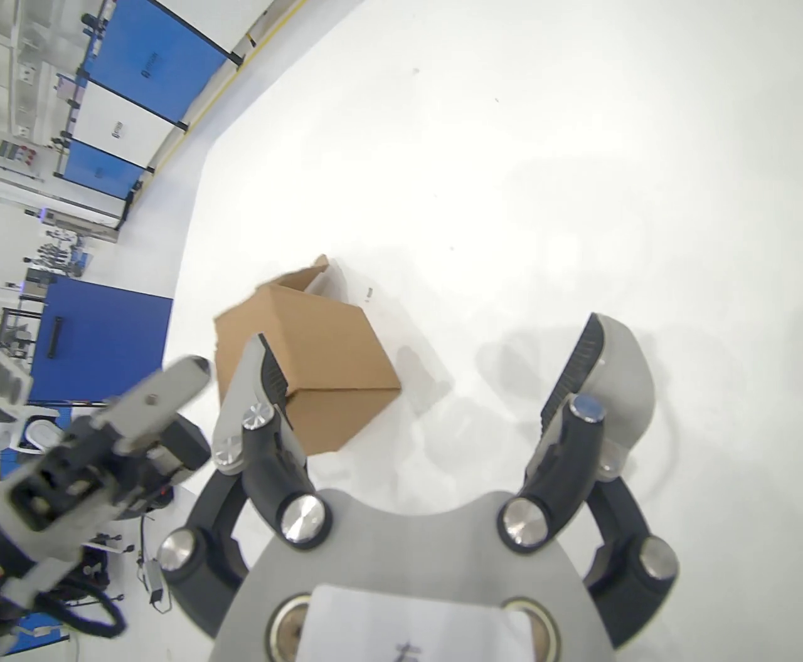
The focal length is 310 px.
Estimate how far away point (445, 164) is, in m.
0.224
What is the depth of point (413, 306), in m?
0.213
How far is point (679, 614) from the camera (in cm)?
10.9
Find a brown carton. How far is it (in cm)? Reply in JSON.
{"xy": [335, 366], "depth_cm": 17.1}
